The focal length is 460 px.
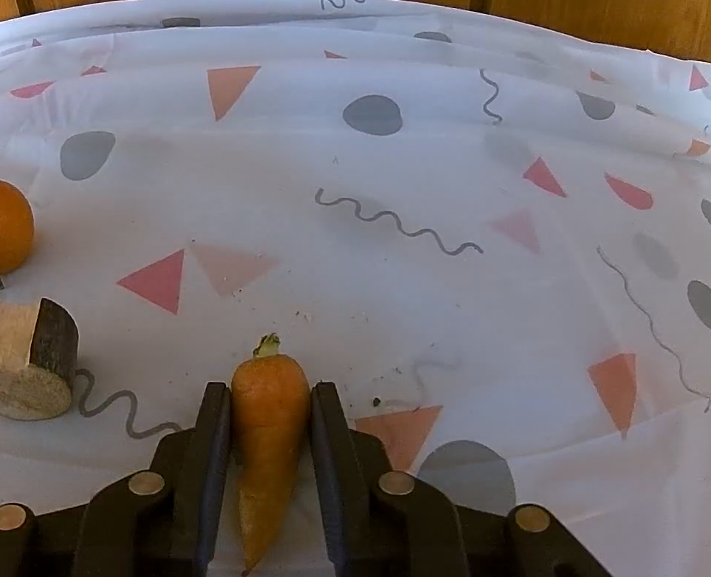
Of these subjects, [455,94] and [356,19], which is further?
[356,19]

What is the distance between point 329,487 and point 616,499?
97 millimetres

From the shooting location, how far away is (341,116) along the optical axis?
0.693ft

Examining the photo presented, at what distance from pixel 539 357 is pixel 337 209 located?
94 mm

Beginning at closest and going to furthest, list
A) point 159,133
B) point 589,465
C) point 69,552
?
point 69,552 → point 589,465 → point 159,133

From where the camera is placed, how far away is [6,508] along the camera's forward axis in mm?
56

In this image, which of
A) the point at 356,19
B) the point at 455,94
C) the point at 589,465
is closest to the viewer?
the point at 589,465

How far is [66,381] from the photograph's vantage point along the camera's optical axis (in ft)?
0.326

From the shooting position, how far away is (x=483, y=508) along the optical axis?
0.111 meters

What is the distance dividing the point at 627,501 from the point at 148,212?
20.2 centimetres

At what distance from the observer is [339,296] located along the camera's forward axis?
0.150 m

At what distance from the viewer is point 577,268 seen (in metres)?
0.176

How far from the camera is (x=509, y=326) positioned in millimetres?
152

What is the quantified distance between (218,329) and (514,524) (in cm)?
10.2

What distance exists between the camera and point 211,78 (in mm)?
192

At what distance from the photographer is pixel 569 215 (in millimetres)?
198

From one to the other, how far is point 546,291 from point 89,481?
0.166m

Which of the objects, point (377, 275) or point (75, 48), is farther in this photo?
point (75, 48)

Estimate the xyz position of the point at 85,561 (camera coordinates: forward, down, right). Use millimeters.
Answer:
(51, 43, -38)

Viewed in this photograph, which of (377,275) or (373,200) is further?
(373,200)

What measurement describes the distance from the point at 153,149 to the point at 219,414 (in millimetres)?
138

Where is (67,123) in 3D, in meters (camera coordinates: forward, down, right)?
(0.181, -0.083, -0.140)

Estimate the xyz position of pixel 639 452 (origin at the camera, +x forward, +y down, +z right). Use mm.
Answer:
(126, 55, 100)
